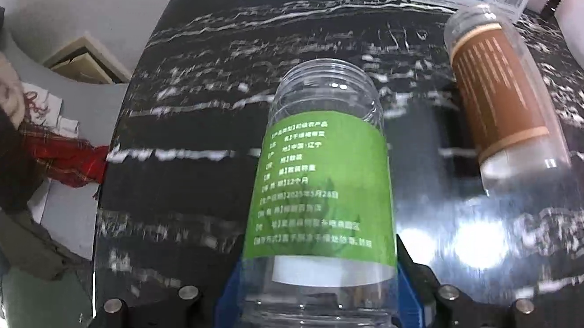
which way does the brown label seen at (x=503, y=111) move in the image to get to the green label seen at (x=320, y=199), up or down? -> down
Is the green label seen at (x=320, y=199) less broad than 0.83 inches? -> no
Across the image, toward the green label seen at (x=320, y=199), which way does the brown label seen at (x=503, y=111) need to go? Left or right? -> left
